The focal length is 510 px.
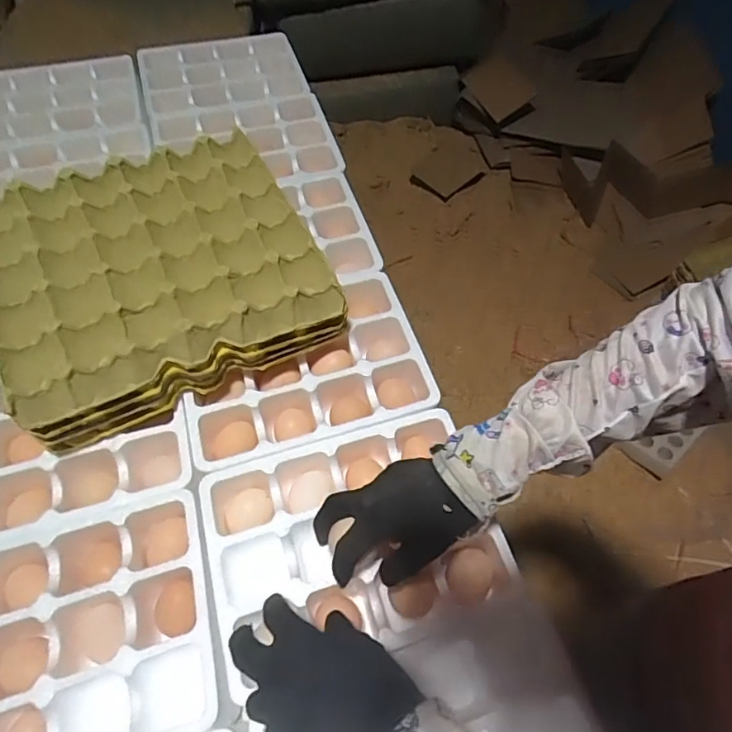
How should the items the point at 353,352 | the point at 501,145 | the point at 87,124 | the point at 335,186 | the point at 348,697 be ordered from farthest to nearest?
the point at 501,145
the point at 87,124
the point at 335,186
the point at 353,352
the point at 348,697

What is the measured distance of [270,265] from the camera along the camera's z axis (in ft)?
1.640

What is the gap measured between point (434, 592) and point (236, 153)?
0.512 metres

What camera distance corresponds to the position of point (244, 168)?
1.921 feet

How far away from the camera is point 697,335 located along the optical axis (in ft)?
1.062

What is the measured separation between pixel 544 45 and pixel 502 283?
1.154 meters

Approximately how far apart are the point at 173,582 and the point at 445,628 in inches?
9.22

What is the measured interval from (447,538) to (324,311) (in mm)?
243

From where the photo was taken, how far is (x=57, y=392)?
0.429 meters

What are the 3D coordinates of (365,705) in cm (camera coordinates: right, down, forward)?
(0.0, 19.3, 28.9)

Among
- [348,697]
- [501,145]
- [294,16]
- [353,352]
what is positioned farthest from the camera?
[501,145]

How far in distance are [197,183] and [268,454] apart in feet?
1.040

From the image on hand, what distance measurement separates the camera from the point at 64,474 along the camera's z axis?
1.639 ft

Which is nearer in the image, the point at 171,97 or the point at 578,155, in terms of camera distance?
the point at 171,97

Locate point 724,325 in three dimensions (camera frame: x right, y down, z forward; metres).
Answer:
(0.227, -0.025, 0.315)

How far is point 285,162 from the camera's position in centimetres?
72.3

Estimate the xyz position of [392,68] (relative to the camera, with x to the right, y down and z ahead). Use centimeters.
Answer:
(10.7, -116.3, 199.4)

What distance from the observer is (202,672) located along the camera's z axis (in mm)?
385

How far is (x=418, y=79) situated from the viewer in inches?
78.42

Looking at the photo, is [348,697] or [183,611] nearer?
[348,697]

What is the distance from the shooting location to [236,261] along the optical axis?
534 mm

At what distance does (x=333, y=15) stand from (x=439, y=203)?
0.709m

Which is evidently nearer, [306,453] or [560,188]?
[306,453]
